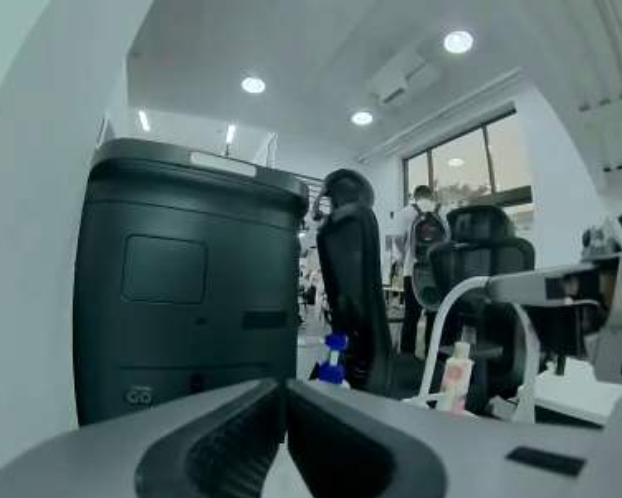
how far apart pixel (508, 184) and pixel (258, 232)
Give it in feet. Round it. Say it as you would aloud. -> Twenty-one feet
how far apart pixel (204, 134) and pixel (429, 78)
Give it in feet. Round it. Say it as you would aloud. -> Eighteen feet
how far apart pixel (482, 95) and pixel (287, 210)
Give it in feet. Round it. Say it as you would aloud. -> Twenty-one feet
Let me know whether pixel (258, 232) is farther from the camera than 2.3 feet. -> No
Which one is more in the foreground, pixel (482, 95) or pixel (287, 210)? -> Pixel (287, 210)
